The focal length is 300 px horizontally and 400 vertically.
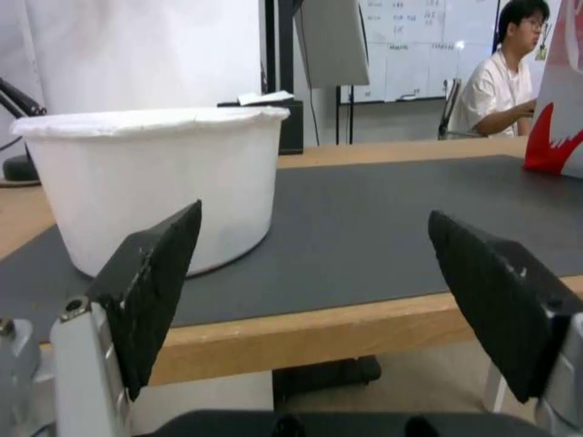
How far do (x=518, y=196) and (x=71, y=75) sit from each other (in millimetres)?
953

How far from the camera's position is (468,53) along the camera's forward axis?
2883 millimetres

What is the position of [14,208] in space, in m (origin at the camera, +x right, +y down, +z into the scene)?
(-0.394, -0.013, 0.418)

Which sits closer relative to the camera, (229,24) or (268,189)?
(268,189)

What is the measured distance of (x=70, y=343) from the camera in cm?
6.8

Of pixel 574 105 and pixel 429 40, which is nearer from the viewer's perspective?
pixel 574 105

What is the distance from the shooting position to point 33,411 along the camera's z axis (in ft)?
0.238

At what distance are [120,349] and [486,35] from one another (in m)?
3.684

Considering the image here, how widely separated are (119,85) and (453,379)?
4.689 feet

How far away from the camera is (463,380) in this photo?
121.6cm

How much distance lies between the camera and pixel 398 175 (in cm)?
52.9

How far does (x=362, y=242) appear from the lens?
0.311 m

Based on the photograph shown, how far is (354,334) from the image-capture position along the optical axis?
0.222 meters

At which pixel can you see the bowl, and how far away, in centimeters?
(152, 182), 21.2 centimeters

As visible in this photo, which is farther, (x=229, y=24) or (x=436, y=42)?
(x=436, y=42)

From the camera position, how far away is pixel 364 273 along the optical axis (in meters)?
0.262

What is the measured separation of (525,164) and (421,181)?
218 millimetres

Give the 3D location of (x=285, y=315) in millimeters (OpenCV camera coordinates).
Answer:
(-3, 53, 222)
